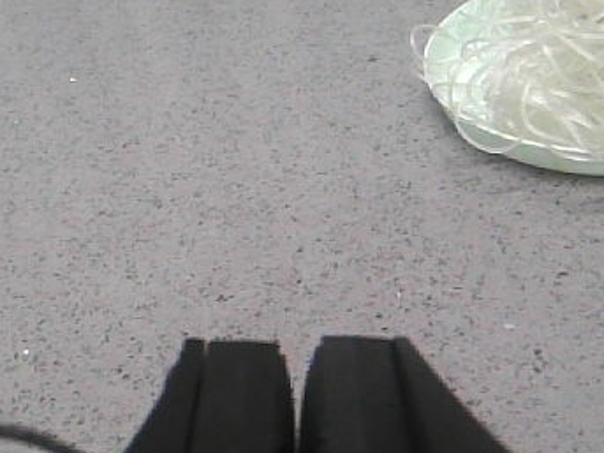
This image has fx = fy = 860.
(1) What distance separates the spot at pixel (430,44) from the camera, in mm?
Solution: It's 467 mm away.
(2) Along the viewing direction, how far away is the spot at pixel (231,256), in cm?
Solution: 39.2 cm or so.
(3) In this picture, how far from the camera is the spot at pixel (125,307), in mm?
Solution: The depth is 376 mm.
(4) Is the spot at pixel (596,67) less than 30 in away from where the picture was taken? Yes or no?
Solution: Yes.
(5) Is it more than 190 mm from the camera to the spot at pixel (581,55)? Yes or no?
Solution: Yes.
